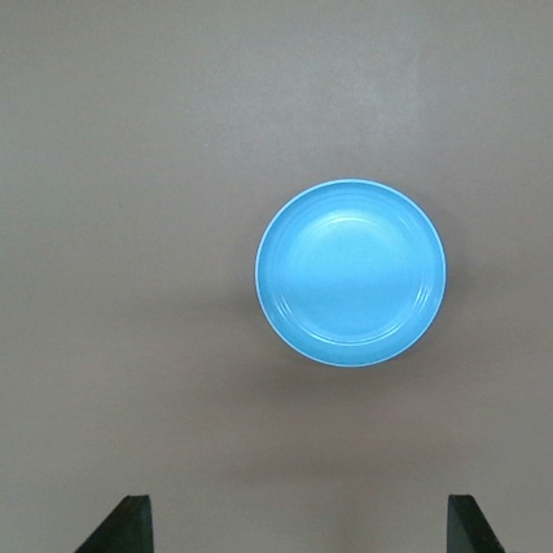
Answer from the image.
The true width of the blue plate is 0.196 m.
